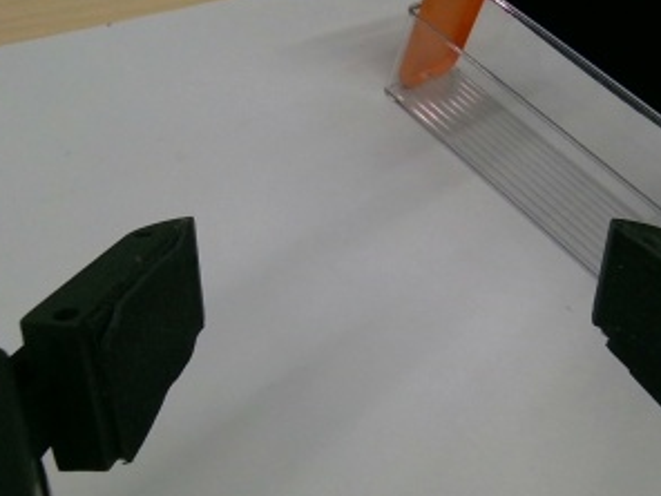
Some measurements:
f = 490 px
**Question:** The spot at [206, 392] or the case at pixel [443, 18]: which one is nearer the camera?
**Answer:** spot at [206, 392]

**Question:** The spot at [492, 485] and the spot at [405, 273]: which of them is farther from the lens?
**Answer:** spot at [405, 273]

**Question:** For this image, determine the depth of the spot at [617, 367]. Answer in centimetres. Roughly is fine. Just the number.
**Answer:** 30

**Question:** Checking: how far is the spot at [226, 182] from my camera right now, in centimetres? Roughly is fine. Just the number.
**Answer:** 32

